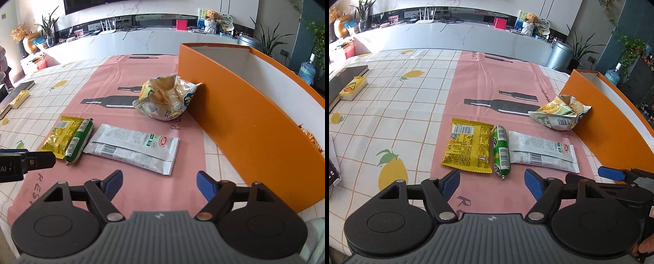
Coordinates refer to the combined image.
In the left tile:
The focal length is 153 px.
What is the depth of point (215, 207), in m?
0.064
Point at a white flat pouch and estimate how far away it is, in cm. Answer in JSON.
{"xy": [134, 149], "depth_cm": 21.6}
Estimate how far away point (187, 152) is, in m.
0.225
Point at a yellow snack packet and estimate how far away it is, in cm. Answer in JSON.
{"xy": [62, 135], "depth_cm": 22.3}
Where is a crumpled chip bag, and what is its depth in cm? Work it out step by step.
Pixel: (167, 97)
Opposite edges: (145, 82), (186, 107)
Apparent size = √((186 - 145)² + (107 - 82)²) = 48 px
Actual size ≈ 7.4 cm
Depth = focal length · actual size / apparent size = 153 · 7.4 / 48 = 23.6 cm
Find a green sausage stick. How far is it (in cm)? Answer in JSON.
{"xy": [79, 140], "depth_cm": 21.6}
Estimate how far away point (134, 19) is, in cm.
145.0
